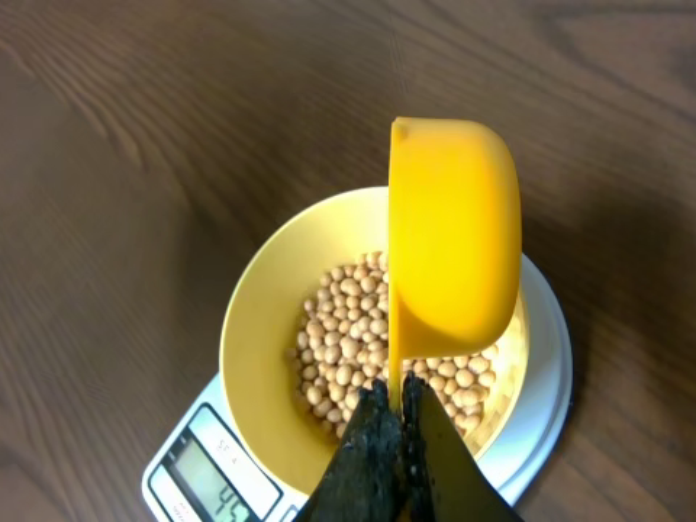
To slide the bright yellow scoop at (454, 200) away from the centre of the photo, which side of it should I push, right or left? Answer in JSON.
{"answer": "left"}
Suppose I mirror this picture across its vertical axis. Would the bright yellow scoop at (454, 200) then appear on the left or right? Answer in JSON.
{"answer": "left"}
